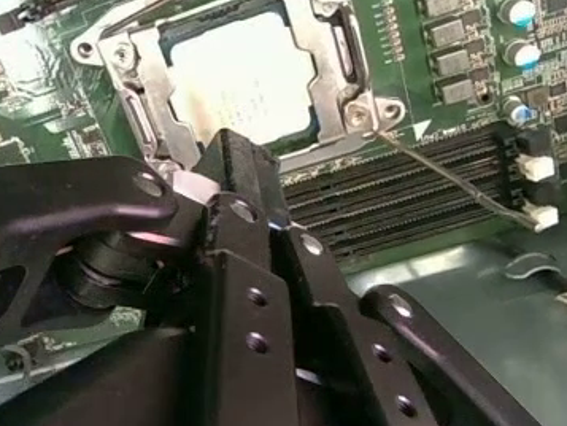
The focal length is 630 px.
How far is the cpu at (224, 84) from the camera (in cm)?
21.6
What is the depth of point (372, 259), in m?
0.254
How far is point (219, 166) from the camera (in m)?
0.153
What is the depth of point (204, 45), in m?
0.209
